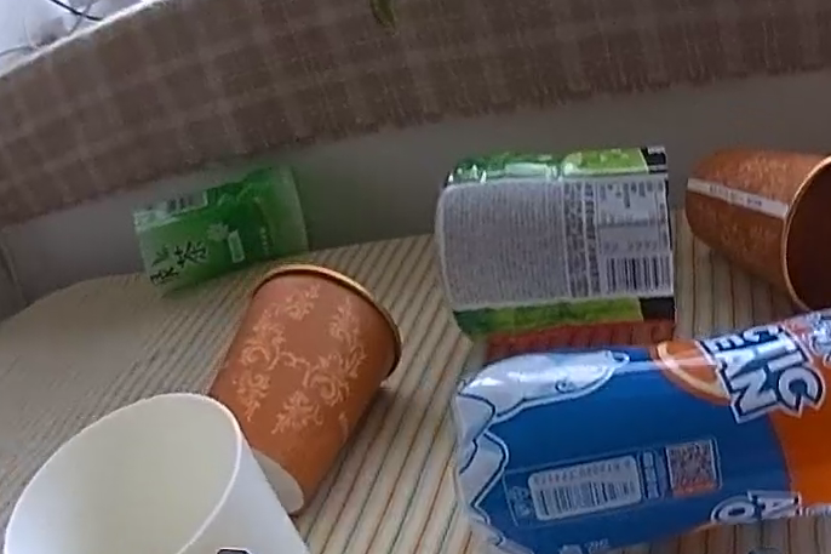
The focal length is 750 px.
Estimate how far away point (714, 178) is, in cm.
33.6
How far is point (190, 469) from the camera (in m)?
0.201
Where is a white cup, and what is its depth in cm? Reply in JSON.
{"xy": [113, 531], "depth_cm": 19.7}
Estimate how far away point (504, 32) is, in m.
0.417
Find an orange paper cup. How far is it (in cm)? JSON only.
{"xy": [315, 346], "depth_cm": 28.3}
